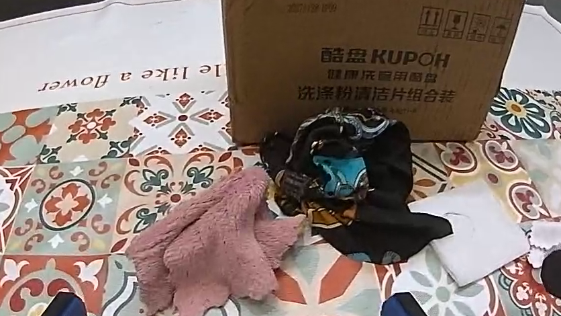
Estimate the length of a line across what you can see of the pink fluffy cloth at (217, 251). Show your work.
Actual span: about 10.4 cm
Opposite edges: (138, 291), (285, 218)
Apparent span = sqrt((285 - 138)^2 + (291 - 218)^2) = 164 px
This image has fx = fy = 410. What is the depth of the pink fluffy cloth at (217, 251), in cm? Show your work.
Distance from the camera = focal length * actual span / apparent span = 410 * 10.4 / 164 = 26.0 cm
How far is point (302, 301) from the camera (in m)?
0.253
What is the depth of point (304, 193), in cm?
27.8
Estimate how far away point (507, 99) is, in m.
0.390
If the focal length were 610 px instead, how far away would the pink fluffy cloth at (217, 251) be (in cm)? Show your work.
Distance from the camera = focal length * actual span / apparent span = 610 * 10.4 / 164 = 38.7 cm
